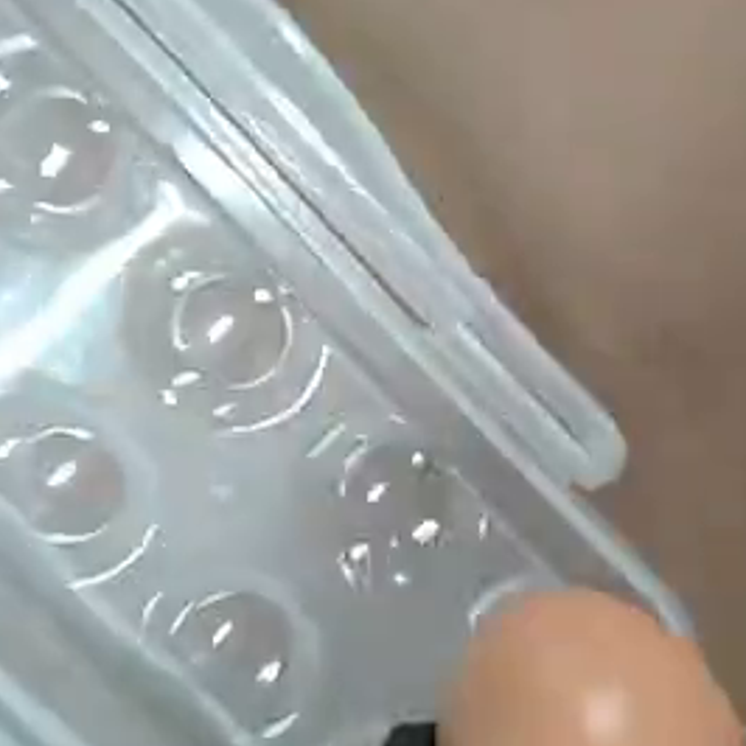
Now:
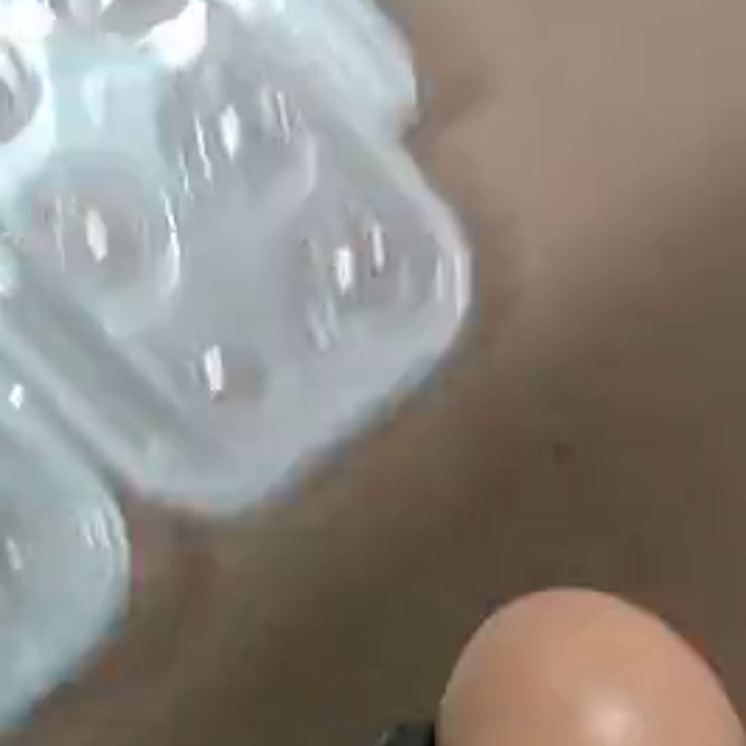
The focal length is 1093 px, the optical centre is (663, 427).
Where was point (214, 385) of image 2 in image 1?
out of view
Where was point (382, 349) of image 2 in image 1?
out of view
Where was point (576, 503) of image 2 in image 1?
out of view
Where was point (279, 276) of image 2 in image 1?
hidden
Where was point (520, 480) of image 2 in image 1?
out of view
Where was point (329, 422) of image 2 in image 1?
out of view
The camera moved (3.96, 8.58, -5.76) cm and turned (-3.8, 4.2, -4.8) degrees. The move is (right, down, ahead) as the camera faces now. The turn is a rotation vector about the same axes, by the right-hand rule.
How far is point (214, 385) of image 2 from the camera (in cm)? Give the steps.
Same point in image 1: out of view, so can't triangulate
Depth ~ 29.5 cm
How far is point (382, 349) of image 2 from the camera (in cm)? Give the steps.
Same point in image 1: out of view, so can't triangulate
Depth ~ 29.4 cm
